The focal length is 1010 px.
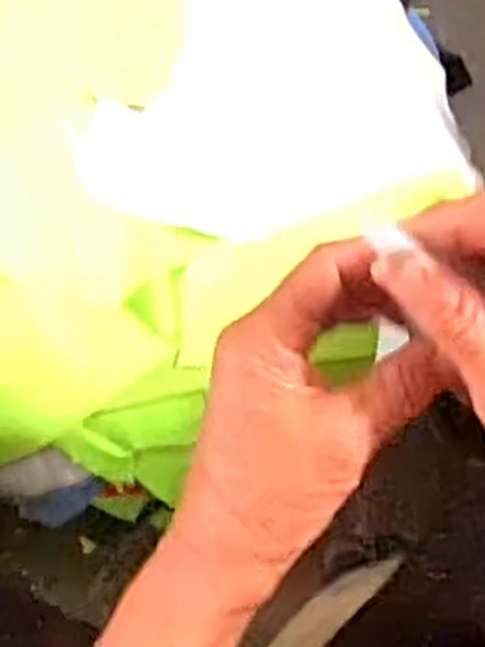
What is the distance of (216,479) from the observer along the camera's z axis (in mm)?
353

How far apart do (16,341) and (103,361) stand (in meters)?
0.05

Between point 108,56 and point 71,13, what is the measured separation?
37 millimetres

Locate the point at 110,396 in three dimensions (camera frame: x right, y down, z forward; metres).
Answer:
(-0.072, 0.039, 0.559)

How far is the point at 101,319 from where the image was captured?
55.5 cm

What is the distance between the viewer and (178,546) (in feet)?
1.16

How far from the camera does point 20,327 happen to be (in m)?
0.56

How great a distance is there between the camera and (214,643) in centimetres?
36.1

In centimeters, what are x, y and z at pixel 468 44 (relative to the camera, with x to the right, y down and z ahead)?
(23.1, -28.4, 100.1)

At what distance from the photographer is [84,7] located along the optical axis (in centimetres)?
58.5

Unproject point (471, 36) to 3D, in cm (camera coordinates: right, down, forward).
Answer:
(23.3, -29.2, 100.0)

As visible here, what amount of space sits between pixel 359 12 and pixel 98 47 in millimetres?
175

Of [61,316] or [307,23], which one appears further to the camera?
[307,23]

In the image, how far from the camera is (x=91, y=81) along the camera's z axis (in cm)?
57.8

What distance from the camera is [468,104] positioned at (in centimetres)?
100.2

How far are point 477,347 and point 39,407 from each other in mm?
312

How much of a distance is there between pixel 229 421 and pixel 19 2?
0.35m

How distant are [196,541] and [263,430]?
4.4cm

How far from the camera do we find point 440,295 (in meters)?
0.32
